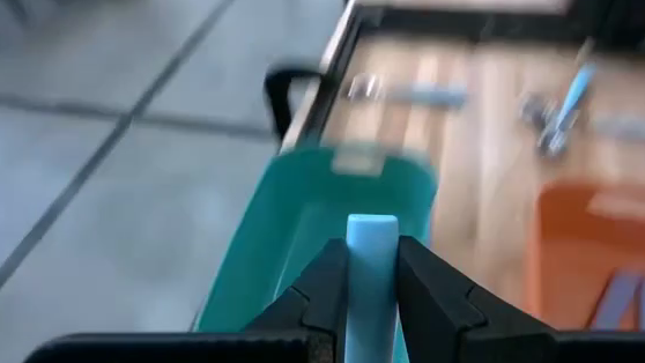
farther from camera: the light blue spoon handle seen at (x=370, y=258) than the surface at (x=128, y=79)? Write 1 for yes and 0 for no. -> 0
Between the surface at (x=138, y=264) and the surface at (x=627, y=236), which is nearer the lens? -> Of the surface at (x=627, y=236) and the surface at (x=138, y=264), the lower depth value goes to the surface at (x=627, y=236).
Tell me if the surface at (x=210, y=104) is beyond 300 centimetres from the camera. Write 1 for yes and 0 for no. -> 0
